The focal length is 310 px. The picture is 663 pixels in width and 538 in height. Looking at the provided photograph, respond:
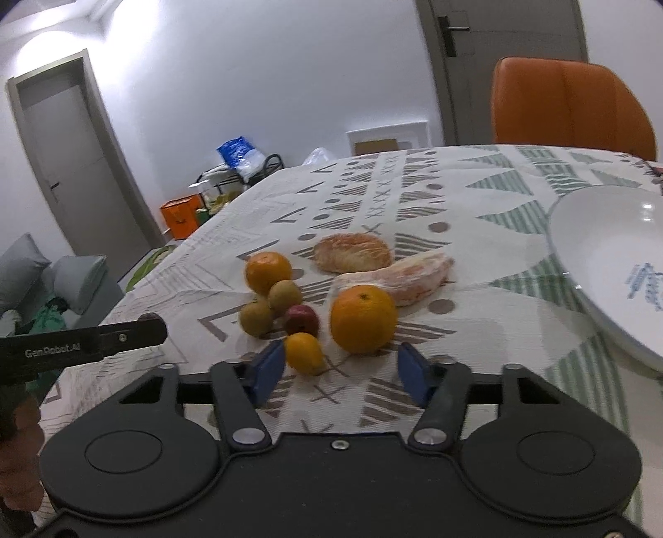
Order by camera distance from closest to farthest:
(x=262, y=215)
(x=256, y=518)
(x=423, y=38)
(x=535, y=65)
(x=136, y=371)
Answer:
1. (x=256, y=518)
2. (x=136, y=371)
3. (x=262, y=215)
4. (x=535, y=65)
5. (x=423, y=38)

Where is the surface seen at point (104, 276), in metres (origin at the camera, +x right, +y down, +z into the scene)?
(-1.163, 0.012, 1.197)

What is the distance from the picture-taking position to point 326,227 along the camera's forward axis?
0.310 m

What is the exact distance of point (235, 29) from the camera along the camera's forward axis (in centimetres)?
134.3

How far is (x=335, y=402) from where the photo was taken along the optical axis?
15.9 cm

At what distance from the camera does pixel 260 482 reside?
4.3 cm

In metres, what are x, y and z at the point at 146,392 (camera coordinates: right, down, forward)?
(-0.057, 0.035, 0.072)

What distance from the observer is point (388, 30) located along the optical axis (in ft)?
3.898

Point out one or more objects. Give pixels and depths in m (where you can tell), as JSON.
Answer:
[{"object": "white plate", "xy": [613, 253]}, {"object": "big orange", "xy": [364, 319], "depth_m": 0.169}, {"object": "small yellow citrus", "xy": [305, 352], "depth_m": 0.173}]

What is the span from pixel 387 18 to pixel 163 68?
5.234 feet

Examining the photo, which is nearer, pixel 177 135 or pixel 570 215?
pixel 570 215

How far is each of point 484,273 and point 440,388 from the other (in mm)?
152

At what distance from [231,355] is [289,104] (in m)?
1.769

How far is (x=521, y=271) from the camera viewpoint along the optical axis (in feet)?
0.642

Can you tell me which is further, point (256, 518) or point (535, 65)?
point (535, 65)

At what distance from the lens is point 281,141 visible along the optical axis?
5.835 ft

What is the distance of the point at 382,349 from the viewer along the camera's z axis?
0.593 feet

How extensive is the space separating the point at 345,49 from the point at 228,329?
1.644 m
